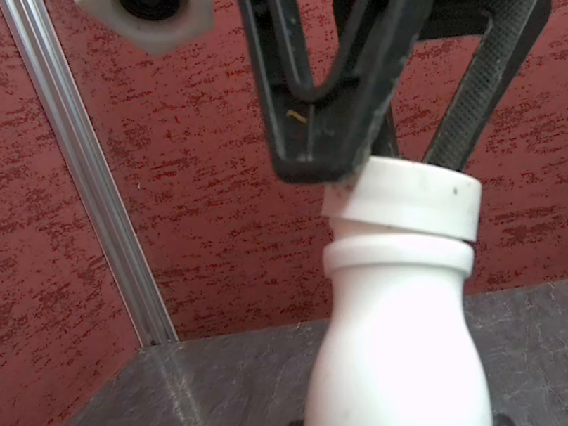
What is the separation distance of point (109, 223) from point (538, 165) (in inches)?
22.73

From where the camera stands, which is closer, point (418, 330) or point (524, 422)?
point (418, 330)

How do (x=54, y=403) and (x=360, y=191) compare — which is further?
(x=54, y=403)

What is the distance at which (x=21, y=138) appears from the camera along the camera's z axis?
26.01 inches

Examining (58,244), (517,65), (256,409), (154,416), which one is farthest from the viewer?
(58,244)

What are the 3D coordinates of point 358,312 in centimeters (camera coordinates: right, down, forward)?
(1.4, 1.6, 8.3)

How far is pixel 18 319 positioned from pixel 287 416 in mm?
336

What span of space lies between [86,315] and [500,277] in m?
0.538

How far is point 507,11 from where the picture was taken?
116 mm

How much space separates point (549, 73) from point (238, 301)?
511 mm

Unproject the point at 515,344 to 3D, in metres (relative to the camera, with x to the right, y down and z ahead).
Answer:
(0.220, 0.118, 0.421)

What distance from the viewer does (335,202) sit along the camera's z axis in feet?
0.289

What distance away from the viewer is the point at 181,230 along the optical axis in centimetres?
72.8

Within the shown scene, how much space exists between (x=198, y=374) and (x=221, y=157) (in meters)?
0.251

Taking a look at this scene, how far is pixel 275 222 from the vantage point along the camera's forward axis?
2.193 ft

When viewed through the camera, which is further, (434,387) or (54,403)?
(54,403)

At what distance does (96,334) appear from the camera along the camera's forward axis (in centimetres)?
71.1

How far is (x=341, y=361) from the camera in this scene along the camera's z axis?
81 millimetres

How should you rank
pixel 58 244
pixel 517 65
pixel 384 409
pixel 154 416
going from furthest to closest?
pixel 58 244 > pixel 154 416 > pixel 517 65 > pixel 384 409

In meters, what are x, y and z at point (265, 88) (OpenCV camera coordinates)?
(-0.003, -0.021, 0.088)

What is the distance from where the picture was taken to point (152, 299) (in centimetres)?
77.0

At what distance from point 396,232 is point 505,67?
0.204 ft

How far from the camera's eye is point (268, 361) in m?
0.570
